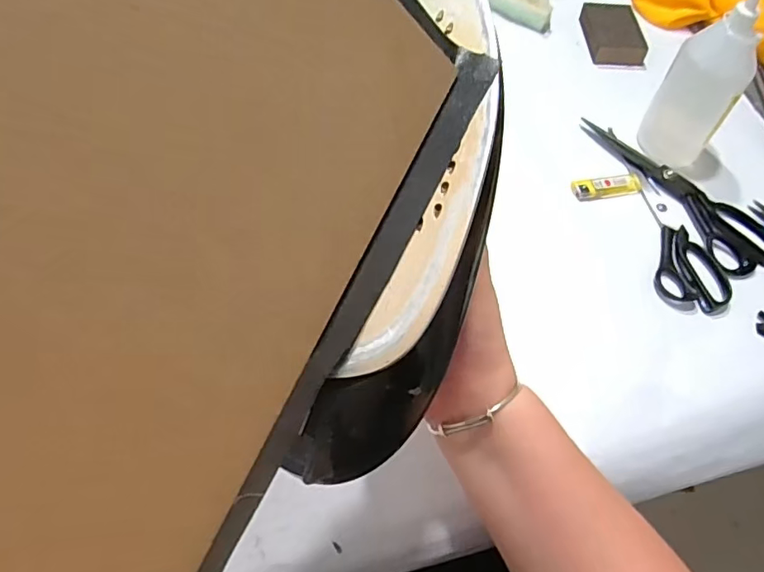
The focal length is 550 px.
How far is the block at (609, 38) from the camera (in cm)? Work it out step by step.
Edge pixels: (583, 34), (643, 35)
Physical size ≈ 8.1 cm
Apparent size = √((643 - 583)² + (35 - 34)²) = 60 px
Distance from the camera = focal length × physical size / apparent size = 550 × 8.1 / 60 = 74.2 cm
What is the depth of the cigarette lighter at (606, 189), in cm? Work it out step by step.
Edge pixels: (572, 192), (641, 183)
Physical size ≈ 7.5 cm
Apparent size = √((641 - 572)² + (192 - 183)²) = 70 px
Distance from the camera = focal length × physical size / apparent size = 550 × 7.5 / 70 = 58.9 cm
